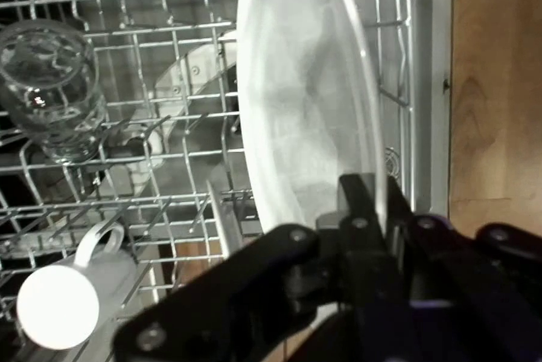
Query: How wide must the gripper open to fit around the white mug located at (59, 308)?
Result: 3.0 inches
